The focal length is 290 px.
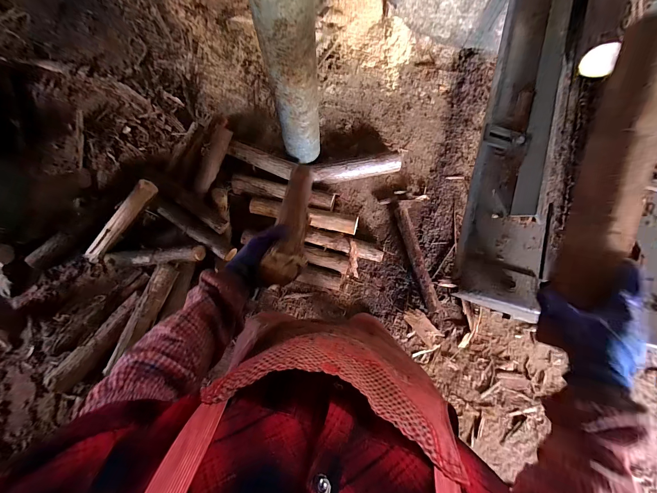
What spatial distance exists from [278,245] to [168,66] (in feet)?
5.678

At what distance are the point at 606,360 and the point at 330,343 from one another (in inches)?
12.96

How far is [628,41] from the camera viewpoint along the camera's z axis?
1.485ft

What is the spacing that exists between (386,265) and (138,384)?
1.207m

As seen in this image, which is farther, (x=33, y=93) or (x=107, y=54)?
(x=107, y=54)

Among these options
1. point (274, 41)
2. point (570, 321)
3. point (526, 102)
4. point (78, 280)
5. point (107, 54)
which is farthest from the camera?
point (107, 54)

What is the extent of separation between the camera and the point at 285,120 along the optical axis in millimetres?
1114

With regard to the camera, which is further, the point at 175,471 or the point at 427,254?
the point at 427,254

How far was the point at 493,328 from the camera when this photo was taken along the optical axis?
138.3cm

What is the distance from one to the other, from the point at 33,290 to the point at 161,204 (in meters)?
0.785

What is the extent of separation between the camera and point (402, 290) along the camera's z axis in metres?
1.396

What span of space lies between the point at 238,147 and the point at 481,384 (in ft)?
5.235

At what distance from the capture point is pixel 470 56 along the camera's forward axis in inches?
67.31

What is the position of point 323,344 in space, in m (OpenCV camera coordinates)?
(-0.005, 0.102, 0.307)

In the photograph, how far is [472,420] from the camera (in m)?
1.311

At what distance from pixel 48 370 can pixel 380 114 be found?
205.3cm

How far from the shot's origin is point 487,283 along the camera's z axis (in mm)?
501

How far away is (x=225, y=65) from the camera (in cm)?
164.4

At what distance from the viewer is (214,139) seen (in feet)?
4.533

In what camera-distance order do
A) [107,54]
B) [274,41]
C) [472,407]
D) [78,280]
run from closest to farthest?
[274,41] < [472,407] < [78,280] < [107,54]

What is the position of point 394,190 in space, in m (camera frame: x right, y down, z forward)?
(0.339, -0.287, 1.511)

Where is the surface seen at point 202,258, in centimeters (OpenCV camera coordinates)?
(-55.2, 5.3, 129.2)

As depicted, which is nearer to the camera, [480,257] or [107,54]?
[480,257]
